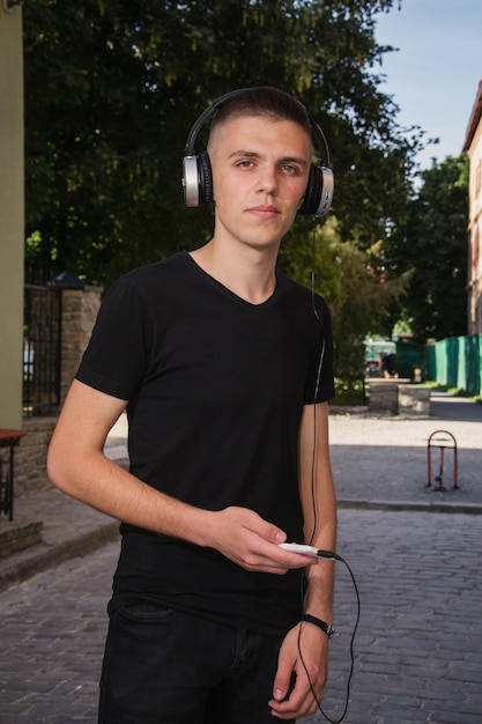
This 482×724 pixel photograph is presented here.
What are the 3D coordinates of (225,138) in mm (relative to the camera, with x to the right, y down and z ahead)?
(-33, -494, 2344)

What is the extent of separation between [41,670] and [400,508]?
23.2 ft

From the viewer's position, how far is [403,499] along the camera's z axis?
12.8 metres

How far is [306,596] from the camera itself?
237cm

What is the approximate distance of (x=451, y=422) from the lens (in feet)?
84.5

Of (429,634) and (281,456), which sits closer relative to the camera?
(281,456)

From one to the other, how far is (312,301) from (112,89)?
1716 centimetres

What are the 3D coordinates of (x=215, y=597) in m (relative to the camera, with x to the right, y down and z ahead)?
(-0.05, 0.49, 2.22)

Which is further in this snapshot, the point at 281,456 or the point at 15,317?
the point at 15,317

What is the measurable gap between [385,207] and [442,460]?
915 centimetres

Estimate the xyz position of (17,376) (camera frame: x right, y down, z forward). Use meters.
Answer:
(-2.54, 0.16, 12.11)

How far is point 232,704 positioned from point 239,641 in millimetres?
161

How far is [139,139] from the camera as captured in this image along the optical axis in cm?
2000

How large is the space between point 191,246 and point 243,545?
66.9 feet

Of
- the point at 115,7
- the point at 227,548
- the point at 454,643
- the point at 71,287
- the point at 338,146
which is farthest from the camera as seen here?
the point at 338,146

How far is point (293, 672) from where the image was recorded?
230 centimetres

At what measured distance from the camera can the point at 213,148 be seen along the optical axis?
95.2 inches

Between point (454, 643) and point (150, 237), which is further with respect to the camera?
point (150, 237)

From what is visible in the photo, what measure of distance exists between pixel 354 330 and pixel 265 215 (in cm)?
3196

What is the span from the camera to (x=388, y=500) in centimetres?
1260

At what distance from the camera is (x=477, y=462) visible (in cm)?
1683

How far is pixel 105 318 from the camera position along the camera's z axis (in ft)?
7.28

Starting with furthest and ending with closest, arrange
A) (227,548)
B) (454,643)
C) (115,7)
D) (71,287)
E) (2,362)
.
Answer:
(115,7)
(71,287)
(2,362)
(454,643)
(227,548)
